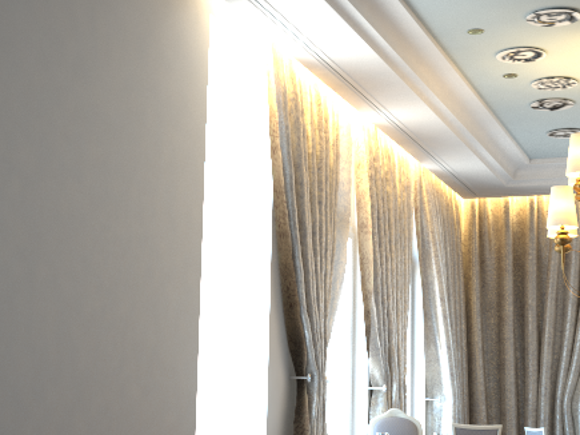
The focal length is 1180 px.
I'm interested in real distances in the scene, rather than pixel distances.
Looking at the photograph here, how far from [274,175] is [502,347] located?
649cm

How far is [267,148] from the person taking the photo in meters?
10.0

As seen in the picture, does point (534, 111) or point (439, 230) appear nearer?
point (534, 111)

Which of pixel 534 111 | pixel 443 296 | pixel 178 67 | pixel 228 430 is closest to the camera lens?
pixel 178 67

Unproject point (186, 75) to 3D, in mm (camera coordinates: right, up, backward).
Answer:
(-744, 1013, -8415)

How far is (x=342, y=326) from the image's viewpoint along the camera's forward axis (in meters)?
12.5

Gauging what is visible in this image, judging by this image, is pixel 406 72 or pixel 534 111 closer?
pixel 406 72

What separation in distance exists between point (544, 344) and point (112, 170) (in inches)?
360

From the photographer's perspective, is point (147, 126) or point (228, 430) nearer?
point (147, 126)

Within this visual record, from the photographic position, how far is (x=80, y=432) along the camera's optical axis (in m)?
6.85

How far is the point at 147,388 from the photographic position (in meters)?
7.66

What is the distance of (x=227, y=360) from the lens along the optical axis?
32.2ft

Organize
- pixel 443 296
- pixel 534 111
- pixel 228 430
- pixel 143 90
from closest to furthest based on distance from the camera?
pixel 143 90 → pixel 228 430 → pixel 534 111 → pixel 443 296

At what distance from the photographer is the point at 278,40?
9473 millimetres

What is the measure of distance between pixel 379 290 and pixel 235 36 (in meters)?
3.82

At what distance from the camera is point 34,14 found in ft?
21.5

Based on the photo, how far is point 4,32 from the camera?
626cm

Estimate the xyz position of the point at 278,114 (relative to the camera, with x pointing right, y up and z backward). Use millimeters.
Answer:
(-106, 871, -10009)

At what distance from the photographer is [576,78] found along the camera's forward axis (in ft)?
37.1

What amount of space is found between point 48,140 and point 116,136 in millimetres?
816

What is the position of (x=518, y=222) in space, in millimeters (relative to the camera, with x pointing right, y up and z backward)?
(2972, -63, -15849)

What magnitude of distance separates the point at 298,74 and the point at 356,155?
1.91 metres

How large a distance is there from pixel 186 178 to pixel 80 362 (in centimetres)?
192
